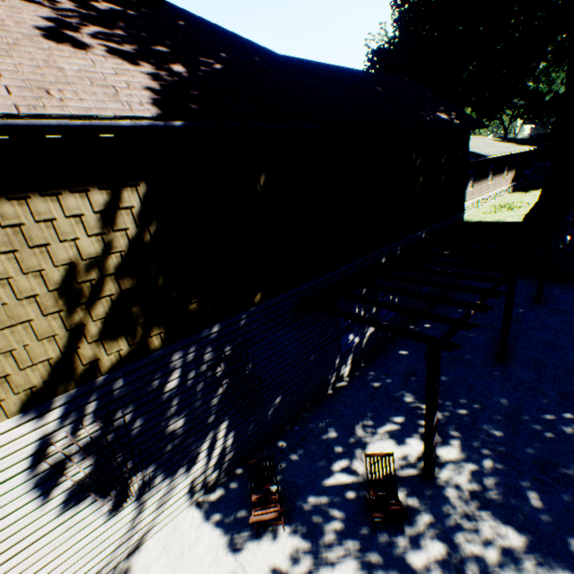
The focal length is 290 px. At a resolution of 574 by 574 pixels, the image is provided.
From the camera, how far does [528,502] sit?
5086 millimetres

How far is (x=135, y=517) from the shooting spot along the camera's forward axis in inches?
202

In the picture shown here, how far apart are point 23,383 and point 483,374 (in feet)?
33.2

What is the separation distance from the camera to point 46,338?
12.6 feet

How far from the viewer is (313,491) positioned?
5773 millimetres

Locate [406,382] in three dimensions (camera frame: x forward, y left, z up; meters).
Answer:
(8.28, -3.45, -2.76)

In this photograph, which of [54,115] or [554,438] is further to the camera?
[554,438]

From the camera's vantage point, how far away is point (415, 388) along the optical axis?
8.01 metres

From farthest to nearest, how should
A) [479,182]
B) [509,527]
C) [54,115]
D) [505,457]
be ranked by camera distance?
[479,182] > [505,457] > [509,527] > [54,115]

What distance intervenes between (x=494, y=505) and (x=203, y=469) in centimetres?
549

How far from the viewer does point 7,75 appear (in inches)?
138

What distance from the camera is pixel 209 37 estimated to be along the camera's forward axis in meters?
7.19

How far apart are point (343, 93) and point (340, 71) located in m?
2.61

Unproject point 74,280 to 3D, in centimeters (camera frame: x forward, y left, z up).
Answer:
(394, 291, 9)

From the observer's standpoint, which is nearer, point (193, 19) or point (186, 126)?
point (186, 126)

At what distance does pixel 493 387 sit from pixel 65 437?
9.42 meters

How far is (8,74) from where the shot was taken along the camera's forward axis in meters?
3.52

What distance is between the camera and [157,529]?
5.45 metres

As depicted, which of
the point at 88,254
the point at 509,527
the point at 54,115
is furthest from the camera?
the point at 509,527

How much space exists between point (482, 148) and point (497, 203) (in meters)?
5.57

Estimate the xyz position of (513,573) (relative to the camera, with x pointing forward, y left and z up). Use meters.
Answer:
(4.27, -3.37, -4.26)

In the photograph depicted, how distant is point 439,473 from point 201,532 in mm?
4773

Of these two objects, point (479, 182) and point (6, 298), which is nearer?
point (6, 298)
